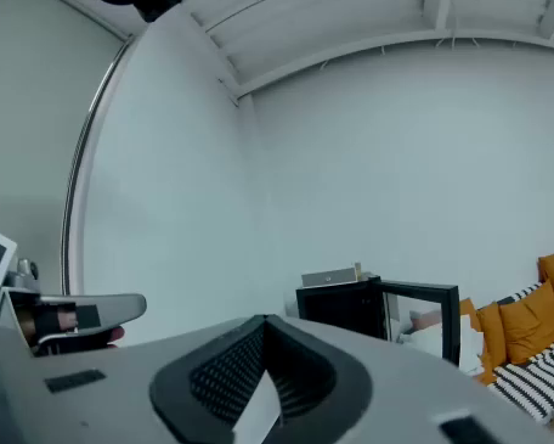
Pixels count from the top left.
How far would I have to move to get from the spot at column 380, row 118 to the fridge @ column 351, row 298 in a straight line?
(A) 122 centimeters
(B) 61 centimeters
A

I need the depth offset of the spot at column 355, row 72 relative to the fridge @ column 351, row 298, please.
(A) 50 centimeters
(B) 31 centimeters
A

depth of the spot at column 180, row 78
(A) 87 centimeters
(B) 42 centimeters
A

